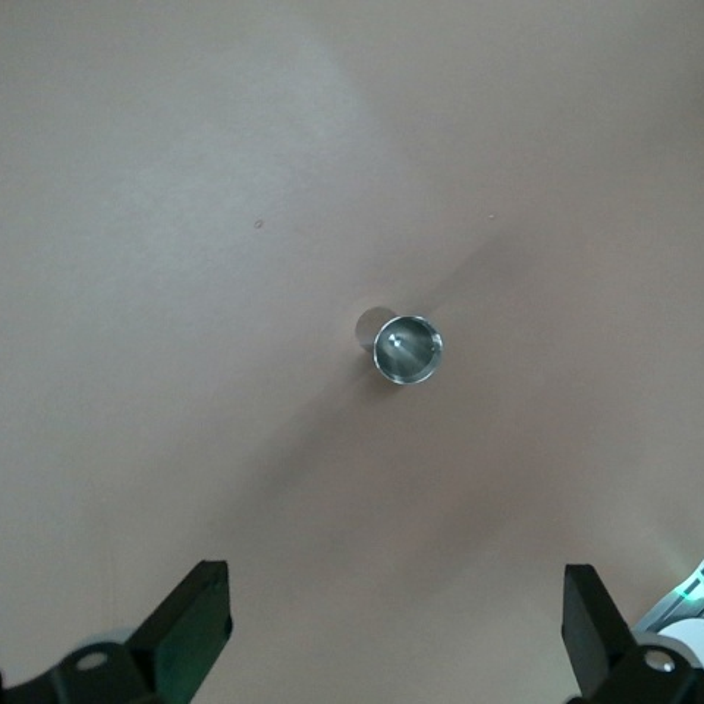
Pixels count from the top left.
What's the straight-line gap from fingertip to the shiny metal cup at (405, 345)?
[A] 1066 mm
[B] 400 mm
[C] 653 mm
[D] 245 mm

D

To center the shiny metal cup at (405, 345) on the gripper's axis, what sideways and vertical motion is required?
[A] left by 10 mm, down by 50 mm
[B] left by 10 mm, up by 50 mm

B

